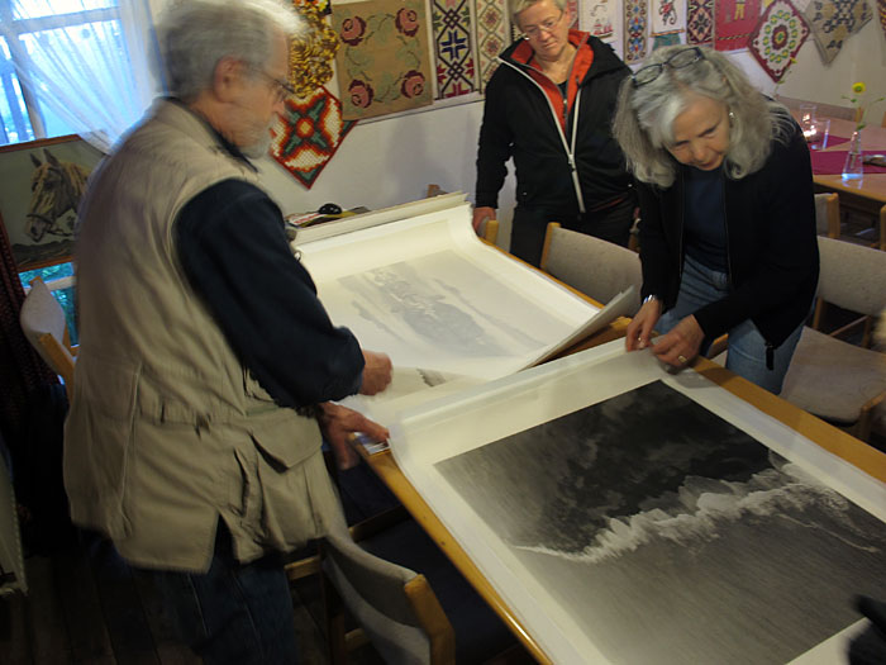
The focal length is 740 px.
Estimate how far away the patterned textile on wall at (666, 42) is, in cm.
401.2
